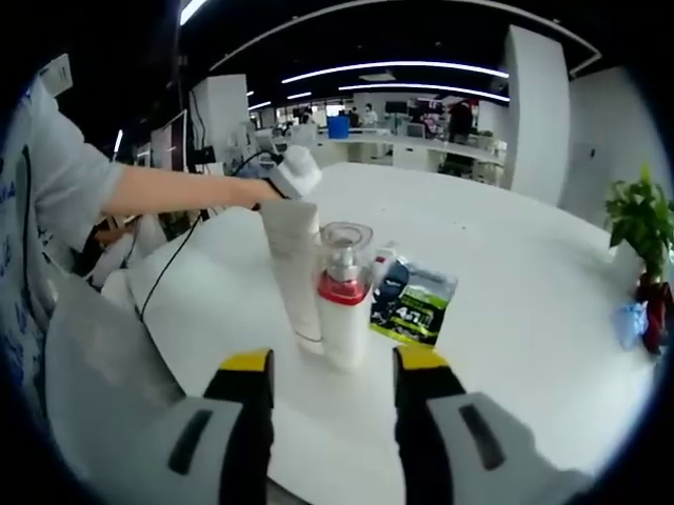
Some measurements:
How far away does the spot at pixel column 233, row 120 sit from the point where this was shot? 12.2 feet
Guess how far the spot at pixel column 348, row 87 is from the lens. 14.3 feet
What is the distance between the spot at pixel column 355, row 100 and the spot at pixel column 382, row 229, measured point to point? 18.0 feet
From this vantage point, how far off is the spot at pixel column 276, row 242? 0.6 feet
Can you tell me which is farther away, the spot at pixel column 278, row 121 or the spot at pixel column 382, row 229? the spot at pixel column 278, row 121
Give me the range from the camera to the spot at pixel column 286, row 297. 0.7 feet
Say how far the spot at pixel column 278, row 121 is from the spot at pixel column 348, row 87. 6.3 feet
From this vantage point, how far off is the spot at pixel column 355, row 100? 14.9 feet
